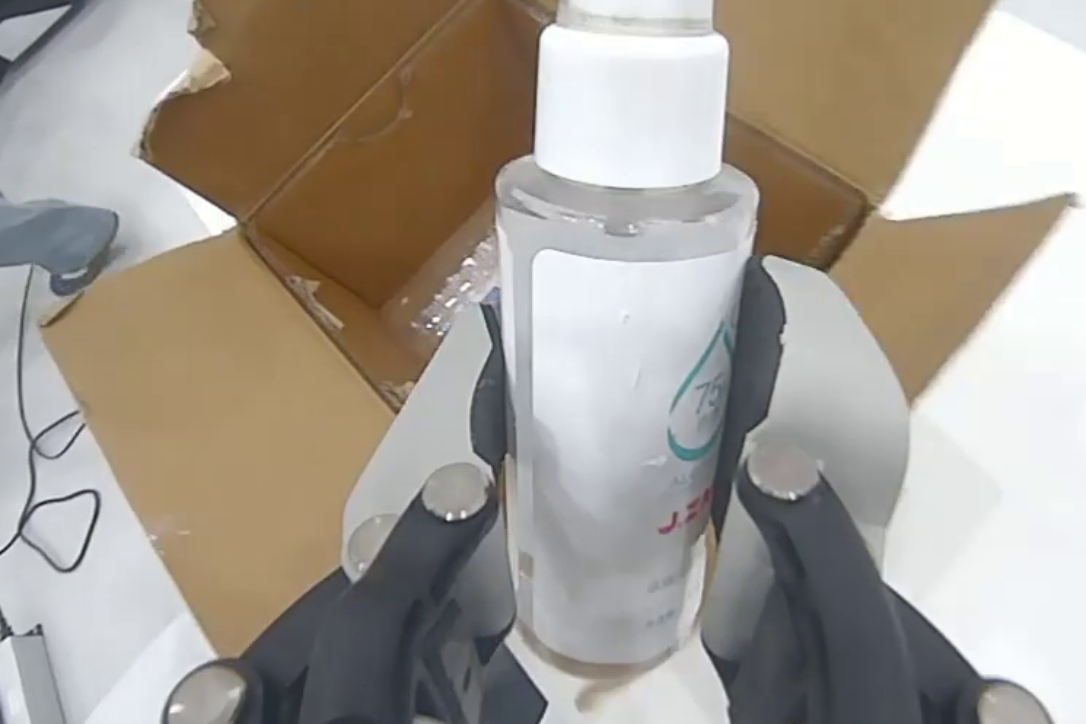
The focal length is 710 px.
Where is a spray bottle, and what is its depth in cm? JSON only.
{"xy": [624, 227], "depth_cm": 9.7}
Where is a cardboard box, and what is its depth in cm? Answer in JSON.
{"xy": [357, 93], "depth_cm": 43.3}
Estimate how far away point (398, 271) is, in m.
0.542
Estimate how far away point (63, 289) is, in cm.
154.8
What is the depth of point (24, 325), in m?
1.546
